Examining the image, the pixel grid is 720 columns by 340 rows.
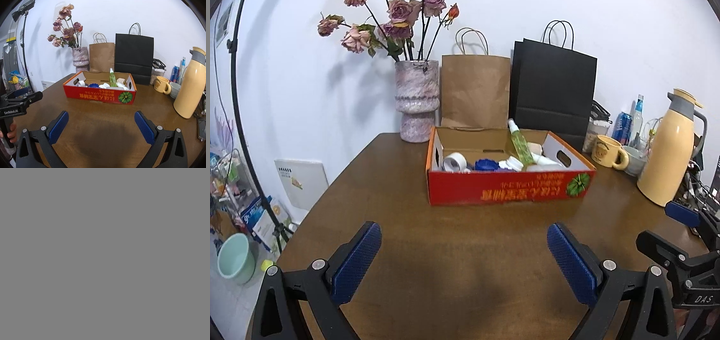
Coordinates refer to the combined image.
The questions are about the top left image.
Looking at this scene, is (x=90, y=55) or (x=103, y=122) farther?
(x=90, y=55)

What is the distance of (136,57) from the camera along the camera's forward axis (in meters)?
0.430

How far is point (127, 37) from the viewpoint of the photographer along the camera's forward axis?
397mm

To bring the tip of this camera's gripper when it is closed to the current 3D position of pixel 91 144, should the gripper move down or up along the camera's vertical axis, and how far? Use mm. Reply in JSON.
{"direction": "down", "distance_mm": 117}

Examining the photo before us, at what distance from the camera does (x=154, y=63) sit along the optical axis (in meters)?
0.411

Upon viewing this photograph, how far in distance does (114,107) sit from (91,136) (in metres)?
0.150

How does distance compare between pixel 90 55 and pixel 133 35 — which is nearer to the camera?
pixel 133 35

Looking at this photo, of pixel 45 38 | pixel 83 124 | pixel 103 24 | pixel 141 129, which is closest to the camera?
pixel 141 129

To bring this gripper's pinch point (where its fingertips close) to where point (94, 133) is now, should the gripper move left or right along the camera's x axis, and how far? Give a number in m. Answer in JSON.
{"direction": "left", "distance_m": 0.023}

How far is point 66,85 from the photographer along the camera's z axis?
334 mm

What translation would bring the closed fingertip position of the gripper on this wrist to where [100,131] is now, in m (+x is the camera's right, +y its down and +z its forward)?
(-0.007, 0.095, 0.083)

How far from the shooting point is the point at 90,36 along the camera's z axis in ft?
1.793

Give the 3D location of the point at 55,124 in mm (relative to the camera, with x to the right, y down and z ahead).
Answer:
(-51, 40, 69)

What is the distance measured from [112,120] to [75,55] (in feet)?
1.644

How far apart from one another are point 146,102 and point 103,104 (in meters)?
0.203

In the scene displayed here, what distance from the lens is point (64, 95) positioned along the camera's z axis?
1.271 feet

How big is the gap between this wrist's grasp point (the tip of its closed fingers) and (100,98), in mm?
201

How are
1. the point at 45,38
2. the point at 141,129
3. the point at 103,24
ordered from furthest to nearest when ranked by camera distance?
the point at 45,38 → the point at 103,24 → the point at 141,129

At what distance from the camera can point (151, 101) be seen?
1.056 feet

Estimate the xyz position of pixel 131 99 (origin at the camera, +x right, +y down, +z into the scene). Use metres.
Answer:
(0.121, 0.050, 0.300)

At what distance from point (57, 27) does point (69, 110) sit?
1.973 feet

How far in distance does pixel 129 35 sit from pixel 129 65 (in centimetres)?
19.2

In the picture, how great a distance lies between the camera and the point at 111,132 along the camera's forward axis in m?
0.209

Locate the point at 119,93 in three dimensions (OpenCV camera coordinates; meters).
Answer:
(0.069, 0.023, 0.298)

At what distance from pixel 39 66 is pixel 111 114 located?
1.248 metres

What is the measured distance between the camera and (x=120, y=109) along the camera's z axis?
0.970ft

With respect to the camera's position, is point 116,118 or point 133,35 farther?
point 133,35
